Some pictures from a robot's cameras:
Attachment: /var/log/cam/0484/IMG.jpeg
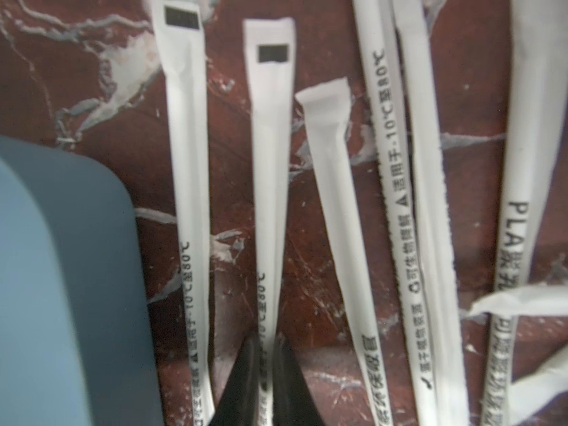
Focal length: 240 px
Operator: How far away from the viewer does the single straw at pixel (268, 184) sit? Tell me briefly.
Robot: Maybe 8.4 cm.
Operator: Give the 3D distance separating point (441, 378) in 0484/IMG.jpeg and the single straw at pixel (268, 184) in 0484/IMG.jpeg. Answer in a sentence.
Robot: My estimate is 9.8 cm.
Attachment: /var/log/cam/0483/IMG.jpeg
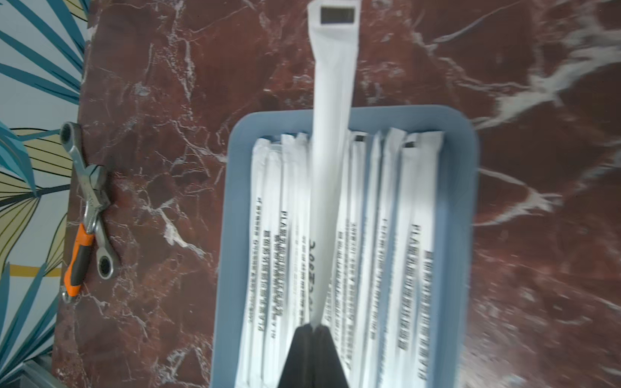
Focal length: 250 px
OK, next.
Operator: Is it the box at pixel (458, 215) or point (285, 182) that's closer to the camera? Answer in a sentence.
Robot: The box at pixel (458, 215) is the nearer one.
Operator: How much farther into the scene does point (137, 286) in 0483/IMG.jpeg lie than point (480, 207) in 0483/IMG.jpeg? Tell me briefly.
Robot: Estimated 14.0 cm.
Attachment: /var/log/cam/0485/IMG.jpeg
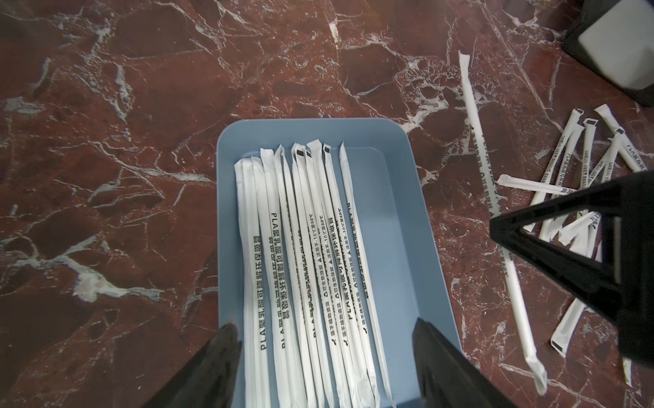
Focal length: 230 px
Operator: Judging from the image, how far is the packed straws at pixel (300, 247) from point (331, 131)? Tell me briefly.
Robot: Close to 11.4 cm.
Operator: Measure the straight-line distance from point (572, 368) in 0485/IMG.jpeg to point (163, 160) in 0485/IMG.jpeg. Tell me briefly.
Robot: Just about 46.4 cm.
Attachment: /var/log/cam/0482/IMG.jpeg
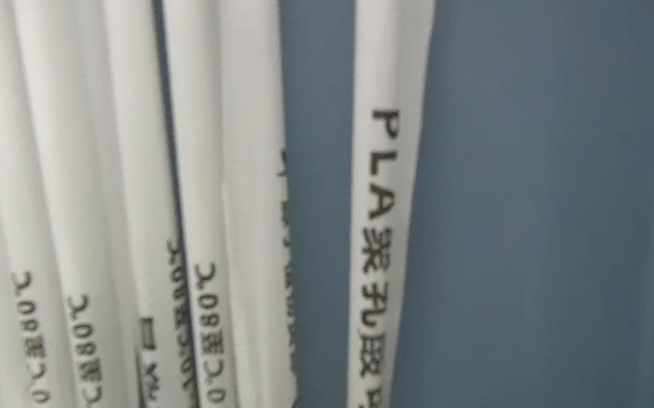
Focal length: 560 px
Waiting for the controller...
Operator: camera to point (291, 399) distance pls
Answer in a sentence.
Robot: It's roughly 9.5 cm from the lens.
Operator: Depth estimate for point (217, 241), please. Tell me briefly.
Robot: Somewhere near 9.0 cm.
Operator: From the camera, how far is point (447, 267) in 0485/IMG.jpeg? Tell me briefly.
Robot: Close to 24.5 cm.
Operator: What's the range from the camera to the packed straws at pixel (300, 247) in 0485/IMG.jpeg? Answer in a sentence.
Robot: It's 21.7 cm away.
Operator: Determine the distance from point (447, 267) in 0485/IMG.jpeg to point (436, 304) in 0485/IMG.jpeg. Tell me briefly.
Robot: approx 5.2 cm
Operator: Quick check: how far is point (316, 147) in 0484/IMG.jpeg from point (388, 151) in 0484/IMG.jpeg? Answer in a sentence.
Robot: I'd say 2.4 cm.
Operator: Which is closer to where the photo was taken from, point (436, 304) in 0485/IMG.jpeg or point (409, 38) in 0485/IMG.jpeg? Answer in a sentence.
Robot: Point (436, 304) in 0485/IMG.jpeg is closest.
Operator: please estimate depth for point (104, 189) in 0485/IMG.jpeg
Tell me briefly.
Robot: Roughly 21.0 cm.
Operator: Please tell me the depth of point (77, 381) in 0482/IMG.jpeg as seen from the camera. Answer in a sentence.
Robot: The camera is 9.7 cm from point (77, 381) in 0482/IMG.jpeg.
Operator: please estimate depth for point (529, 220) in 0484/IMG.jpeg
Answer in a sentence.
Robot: It's about 9.0 cm away.
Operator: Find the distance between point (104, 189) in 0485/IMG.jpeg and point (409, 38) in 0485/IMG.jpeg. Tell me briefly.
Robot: approx 41.2 cm
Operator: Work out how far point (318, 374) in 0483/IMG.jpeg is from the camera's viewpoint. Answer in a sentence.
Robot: The depth is 6.9 cm.
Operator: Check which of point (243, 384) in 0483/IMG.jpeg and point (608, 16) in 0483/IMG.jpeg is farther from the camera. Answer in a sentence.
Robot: Point (243, 384) in 0483/IMG.jpeg sits farther back.
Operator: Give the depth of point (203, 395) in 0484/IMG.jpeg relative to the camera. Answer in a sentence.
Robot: Point (203, 395) in 0484/IMG.jpeg sits about 9.9 cm away.
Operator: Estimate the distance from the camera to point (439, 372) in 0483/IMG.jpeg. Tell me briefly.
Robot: Depth: 18.7 cm.
